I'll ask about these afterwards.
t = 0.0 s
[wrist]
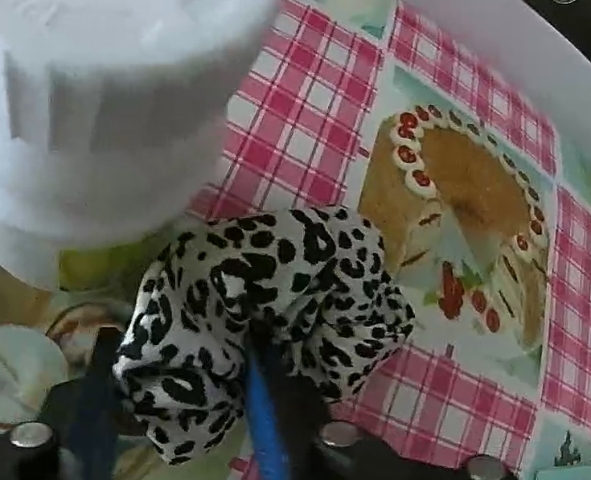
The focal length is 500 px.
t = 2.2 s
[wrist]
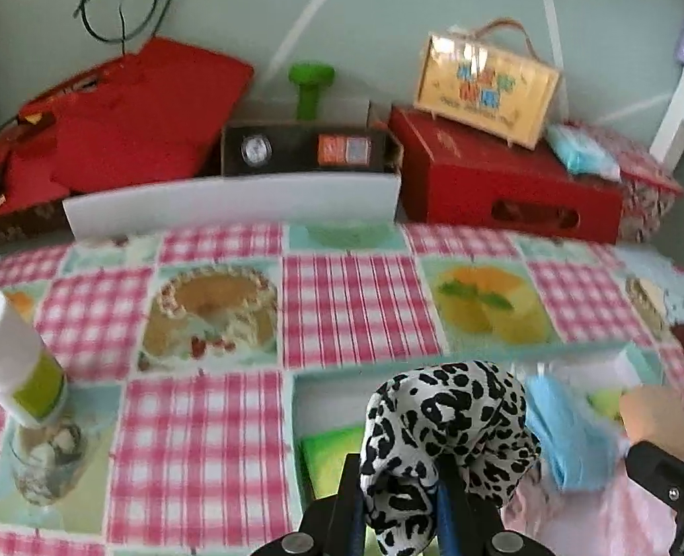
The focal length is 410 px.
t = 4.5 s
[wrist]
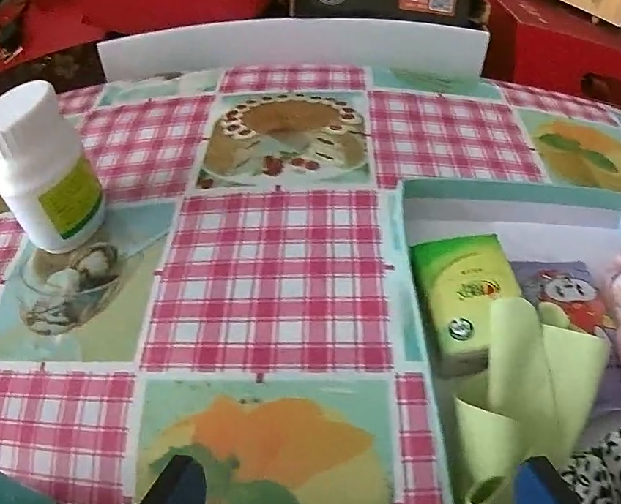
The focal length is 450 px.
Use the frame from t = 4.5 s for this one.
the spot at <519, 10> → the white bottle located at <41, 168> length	519mm.
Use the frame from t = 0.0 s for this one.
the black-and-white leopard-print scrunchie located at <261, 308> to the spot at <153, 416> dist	35mm.
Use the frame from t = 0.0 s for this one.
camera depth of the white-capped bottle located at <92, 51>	45mm.
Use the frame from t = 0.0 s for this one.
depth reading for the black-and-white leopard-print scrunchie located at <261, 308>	115mm.
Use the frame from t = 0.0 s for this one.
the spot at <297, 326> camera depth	122mm.
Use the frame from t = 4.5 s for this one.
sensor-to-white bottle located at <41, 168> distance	209mm.
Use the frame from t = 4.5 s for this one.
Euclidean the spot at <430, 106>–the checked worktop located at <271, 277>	204mm.
